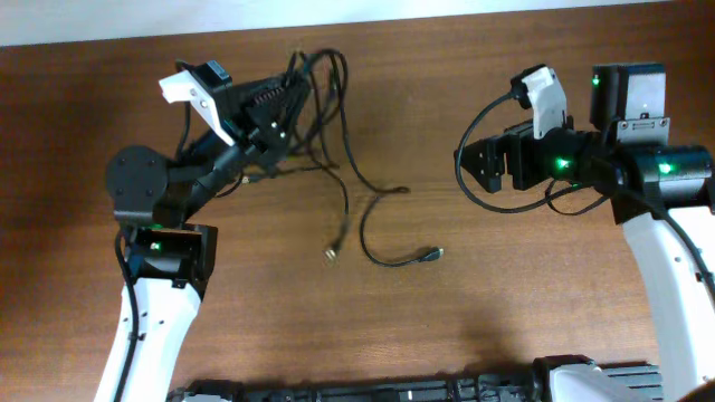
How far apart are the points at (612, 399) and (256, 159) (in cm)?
45.7
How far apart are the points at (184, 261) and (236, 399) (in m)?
0.279
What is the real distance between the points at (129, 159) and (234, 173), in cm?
11.5
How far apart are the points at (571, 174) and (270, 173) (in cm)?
32.6
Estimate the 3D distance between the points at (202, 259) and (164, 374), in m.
0.115
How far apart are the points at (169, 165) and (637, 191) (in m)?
0.410
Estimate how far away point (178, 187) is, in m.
0.474
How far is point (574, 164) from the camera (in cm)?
54.4
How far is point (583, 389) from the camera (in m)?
0.601
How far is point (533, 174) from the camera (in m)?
0.591
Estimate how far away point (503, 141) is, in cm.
57.9
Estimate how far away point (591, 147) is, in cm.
53.0
